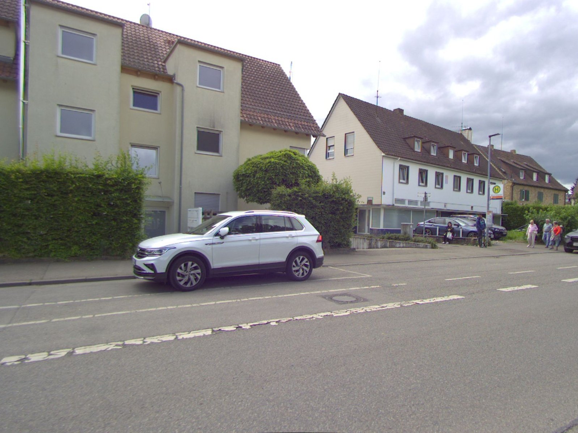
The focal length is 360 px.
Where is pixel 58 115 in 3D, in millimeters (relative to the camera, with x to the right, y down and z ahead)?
(-8467, -3583, 13468)

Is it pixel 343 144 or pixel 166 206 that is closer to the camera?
pixel 166 206

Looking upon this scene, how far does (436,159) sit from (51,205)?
29.4 m

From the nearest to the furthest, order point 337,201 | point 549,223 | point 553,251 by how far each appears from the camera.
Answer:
1. point 337,201
2. point 553,251
3. point 549,223

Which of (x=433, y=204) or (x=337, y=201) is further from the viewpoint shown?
(x=433, y=204)

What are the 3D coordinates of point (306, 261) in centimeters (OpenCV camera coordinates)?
(44, 106, 872)

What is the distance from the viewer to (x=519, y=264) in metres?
12.1

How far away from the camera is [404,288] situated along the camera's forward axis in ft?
25.3

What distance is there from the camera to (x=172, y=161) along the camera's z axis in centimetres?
1541

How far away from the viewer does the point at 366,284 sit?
25.9 ft

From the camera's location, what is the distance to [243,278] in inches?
334

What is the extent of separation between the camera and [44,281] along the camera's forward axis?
25.7 ft

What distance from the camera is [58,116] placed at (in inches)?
531

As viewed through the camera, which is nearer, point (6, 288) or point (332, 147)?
point (6, 288)

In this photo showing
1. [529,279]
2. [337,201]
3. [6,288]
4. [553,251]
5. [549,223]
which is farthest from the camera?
[549,223]

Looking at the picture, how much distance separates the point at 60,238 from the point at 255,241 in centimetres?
590

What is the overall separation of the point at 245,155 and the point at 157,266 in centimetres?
1171

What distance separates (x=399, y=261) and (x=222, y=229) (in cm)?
739

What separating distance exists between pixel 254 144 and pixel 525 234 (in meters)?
16.9

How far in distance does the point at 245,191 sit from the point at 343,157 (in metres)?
17.4

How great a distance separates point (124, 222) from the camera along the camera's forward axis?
10731 millimetres

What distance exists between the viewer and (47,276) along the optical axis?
7.90 metres

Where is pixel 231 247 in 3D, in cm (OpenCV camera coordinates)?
(-123, 65, 771)
